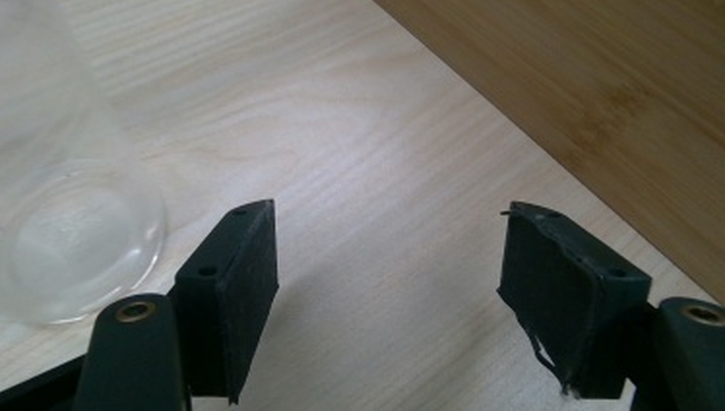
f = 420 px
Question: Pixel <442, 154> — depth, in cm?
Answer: Pixel <442, 154> sits about 13.9 centimeters away.

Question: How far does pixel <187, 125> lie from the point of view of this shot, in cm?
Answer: Its depth is about 14.1 centimeters.

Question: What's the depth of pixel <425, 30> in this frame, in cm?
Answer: Depth: 16.0 centimeters.

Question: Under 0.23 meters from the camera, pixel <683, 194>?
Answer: yes

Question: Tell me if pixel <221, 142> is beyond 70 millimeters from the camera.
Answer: yes

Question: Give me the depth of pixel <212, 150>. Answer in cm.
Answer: I'd say 13.6 centimeters.

